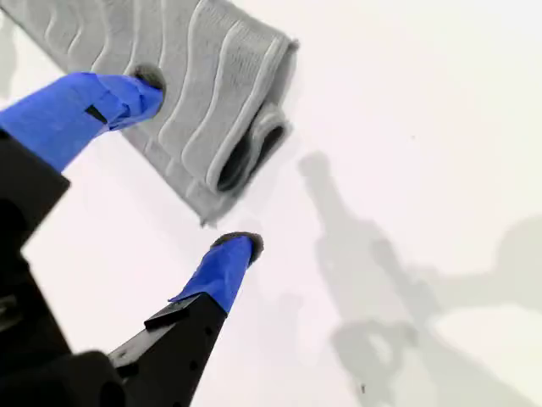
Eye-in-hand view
[INFO] range to the surface at (324, 91): 204mm
[INFO] the surface at (318, 282) depth: 227mm
[INFO] sensor-to-surface at (291, 215) distance: 228mm
[INFO] range to the surface at (358, 211): 206mm
[INFO] distance from camera to the surface at (353, 221): 208mm
[INFO] line length the surface at (353, 221) to the surface at (8, 52): 365mm
[INFO] depth of the surface at (8, 52): 361mm
[INFO] the surface at (135, 275) distance from viewpoint: 315mm
